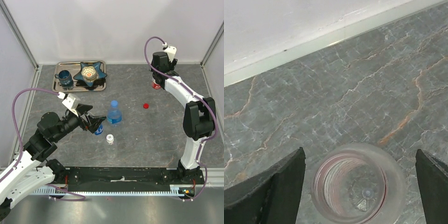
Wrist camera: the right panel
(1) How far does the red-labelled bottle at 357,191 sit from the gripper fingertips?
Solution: approx. 0.178 metres
